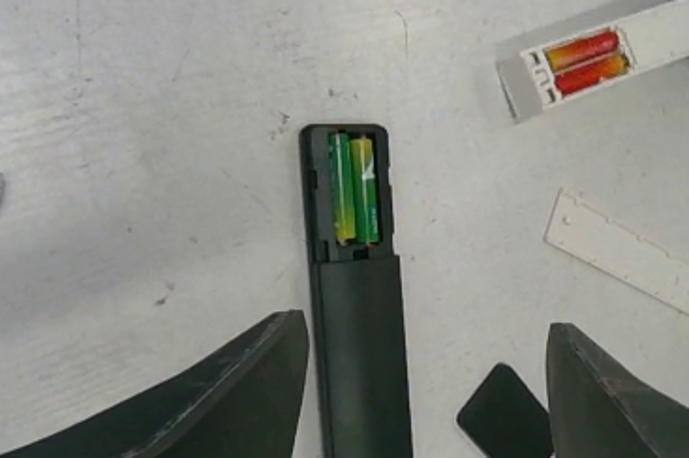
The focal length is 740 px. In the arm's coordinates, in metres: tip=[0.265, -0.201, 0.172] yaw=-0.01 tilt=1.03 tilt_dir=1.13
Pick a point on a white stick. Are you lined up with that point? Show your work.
White stick: at (622, 45)
Spot straight below the gripper: (203, 294)
Error right in the image ≈ 0.195 m
Error up in the image ≈ 0.120 m
Image right, in the arm's axes = (cos(yaw), sin(yaw)) = (cos(-0.01), sin(-0.01)) = (1.000, -0.010)
Image up, in the arm's axes = (-sin(yaw), cos(yaw)) = (0.010, 1.000)
Move = error right × image right + error up × image up = 0.195 × (1.000, -0.010) + 0.120 × (0.010, 1.000) = (0.196, 0.118) m
Target = tip + move = (0.265, -0.201) + (0.196, 0.118) = (0.461, -0.083) m
Distance to move = √(0.196² + 0.118²) = 0.229 m
Lined up (within 0.02 m)? 0.229 ≥ 0.02, so no
